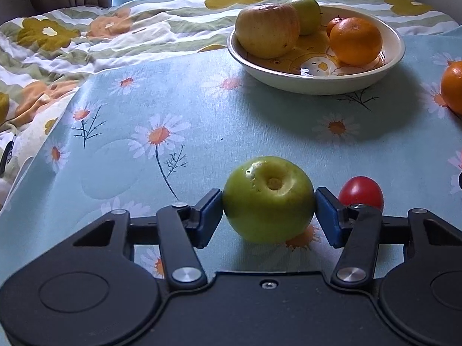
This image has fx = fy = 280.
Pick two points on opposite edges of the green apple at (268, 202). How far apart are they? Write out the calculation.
Real span ≈ 4.6 cm
Opposite edges: (268, 156), (268, 244)
Span in the image = 244 - 156 = 88 px
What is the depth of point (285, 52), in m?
0.303
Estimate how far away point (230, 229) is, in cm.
17.6
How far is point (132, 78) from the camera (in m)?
0.332
